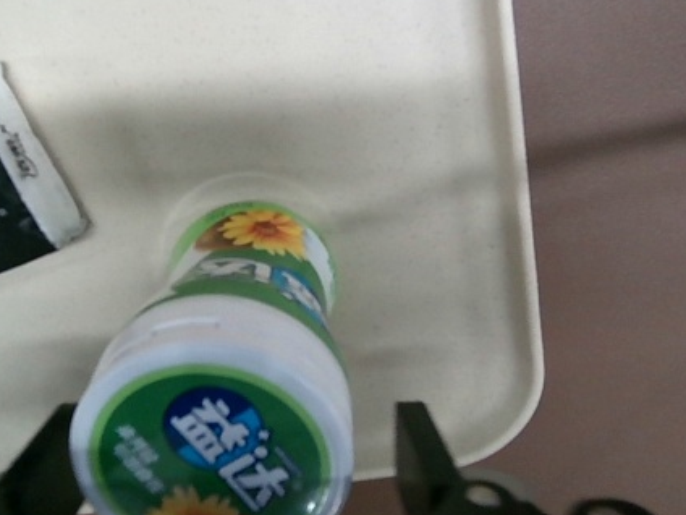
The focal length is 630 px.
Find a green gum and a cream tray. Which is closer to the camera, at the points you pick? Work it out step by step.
Green gum: pixel (245, 289), depth: about 12.8 cm
Cream tray: pixel (296, 8), depth: about 16.7 cm
Depths: 12.8 < 16.7
Closer: green gum
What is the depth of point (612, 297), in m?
0.191
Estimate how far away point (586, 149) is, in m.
0.177
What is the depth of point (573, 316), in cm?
19.4
